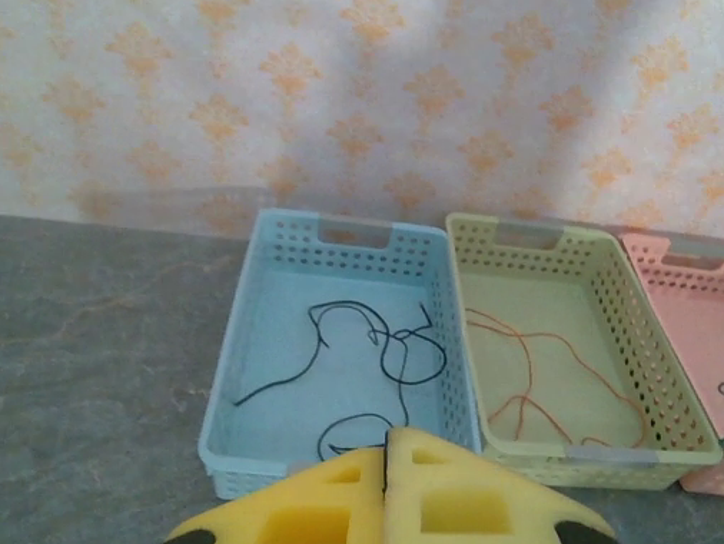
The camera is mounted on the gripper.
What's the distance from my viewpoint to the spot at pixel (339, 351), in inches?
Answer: 22.9 inches
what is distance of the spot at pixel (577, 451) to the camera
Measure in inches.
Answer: 17.3 inches
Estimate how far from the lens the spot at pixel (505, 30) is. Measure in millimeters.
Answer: 513 millimeters
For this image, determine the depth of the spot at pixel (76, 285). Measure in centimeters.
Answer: 60.1 centimeters
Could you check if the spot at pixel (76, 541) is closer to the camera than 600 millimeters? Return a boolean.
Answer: true
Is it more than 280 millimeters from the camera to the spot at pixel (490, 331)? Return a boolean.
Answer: true
